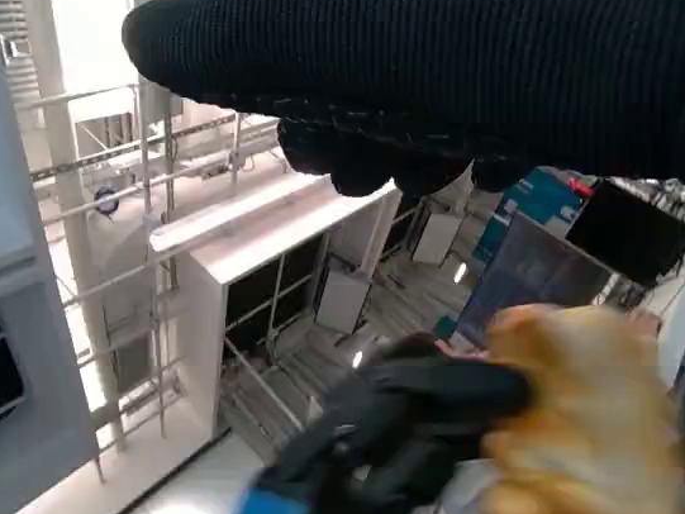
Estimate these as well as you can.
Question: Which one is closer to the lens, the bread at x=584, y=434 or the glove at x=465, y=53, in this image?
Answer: glove

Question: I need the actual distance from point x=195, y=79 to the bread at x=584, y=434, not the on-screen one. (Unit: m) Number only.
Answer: 0.137

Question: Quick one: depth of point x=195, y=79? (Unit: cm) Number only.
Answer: 8.2

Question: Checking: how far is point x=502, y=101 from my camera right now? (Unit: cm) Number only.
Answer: 6.5

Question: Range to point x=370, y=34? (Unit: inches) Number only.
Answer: 2.7

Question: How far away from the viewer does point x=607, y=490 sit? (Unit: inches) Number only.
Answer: 5.4

